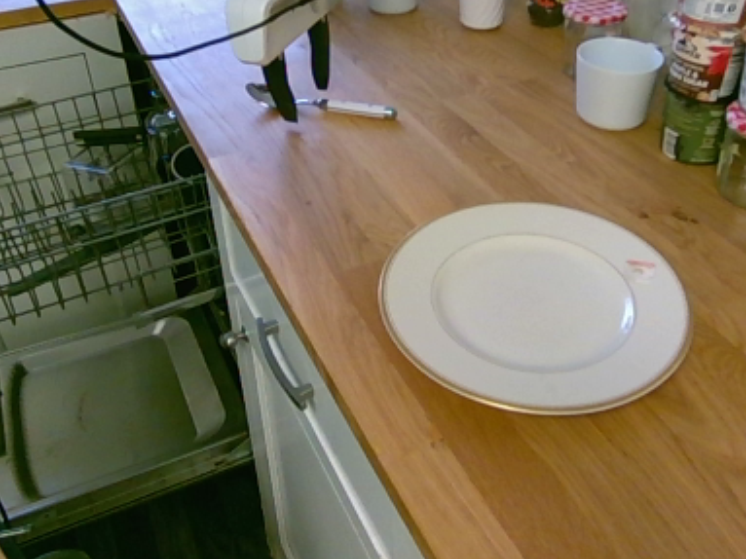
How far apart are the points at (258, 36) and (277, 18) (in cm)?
4.2
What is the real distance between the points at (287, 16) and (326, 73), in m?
0.131
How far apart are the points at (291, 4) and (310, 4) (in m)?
0.041
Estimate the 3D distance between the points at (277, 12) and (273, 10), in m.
0.008
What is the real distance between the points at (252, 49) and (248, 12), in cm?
3.9
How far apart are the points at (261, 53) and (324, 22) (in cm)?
14.9
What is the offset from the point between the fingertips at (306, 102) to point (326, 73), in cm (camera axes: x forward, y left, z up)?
1.5, -2.3, 3.8
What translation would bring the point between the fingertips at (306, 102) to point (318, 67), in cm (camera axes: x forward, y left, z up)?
1.5, -1.3, 4.6
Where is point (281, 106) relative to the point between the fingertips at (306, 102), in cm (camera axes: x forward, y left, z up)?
-4.9, 2.3, -0.9
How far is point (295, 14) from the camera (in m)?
0.845
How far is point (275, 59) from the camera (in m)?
0.835
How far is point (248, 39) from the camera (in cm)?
79.0
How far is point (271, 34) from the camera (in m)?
0.807
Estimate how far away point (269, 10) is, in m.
0.802
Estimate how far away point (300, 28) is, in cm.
86.1
